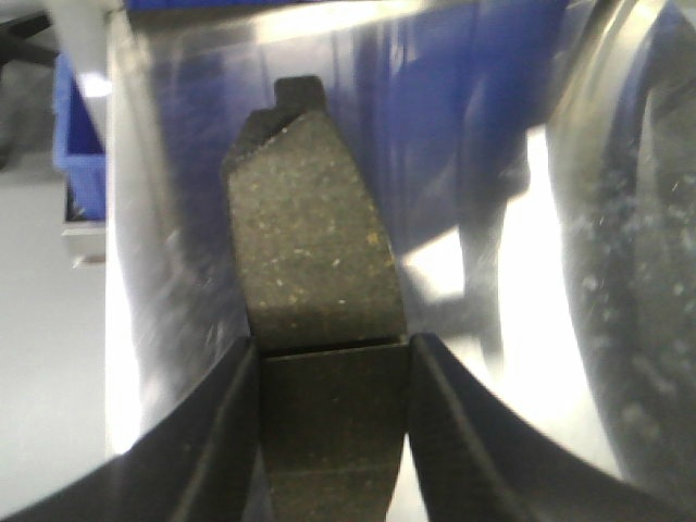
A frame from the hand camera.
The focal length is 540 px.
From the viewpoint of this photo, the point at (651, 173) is 455 mm away.
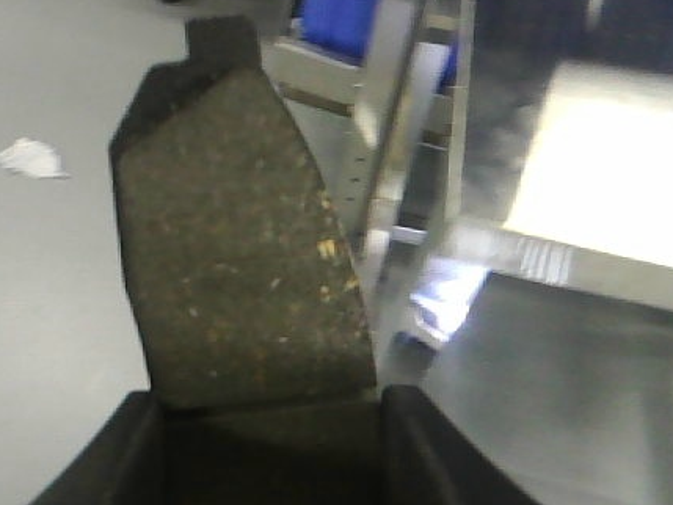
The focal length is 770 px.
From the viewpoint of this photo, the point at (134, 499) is 93 mm away.
